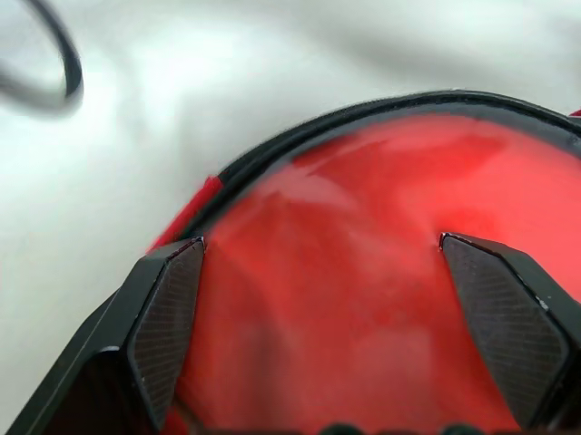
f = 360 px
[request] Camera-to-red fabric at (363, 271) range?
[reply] 10.1 cm
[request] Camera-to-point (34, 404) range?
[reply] 5.3 cm
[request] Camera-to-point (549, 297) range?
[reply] 6.5 cm
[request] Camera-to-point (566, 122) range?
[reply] 12.7 cm
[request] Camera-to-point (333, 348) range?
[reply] 9.0 cm
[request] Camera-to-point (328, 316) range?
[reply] 9.4 cm
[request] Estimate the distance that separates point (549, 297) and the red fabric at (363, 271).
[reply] 4.5 cm
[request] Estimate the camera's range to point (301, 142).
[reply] 11.7 cm
